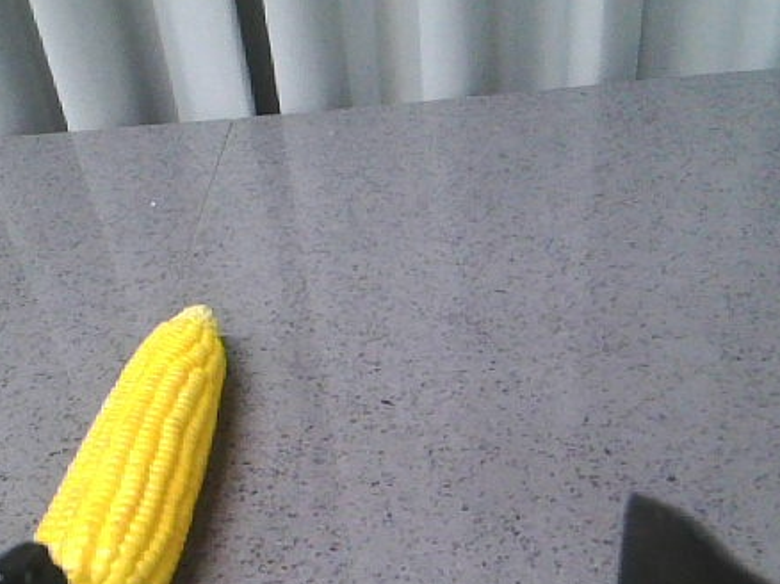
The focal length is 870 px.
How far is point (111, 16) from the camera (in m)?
0.691
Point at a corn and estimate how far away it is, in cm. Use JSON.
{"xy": [114, 526], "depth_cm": 30.4}
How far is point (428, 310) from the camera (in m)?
0.462
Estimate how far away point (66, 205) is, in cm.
61.1
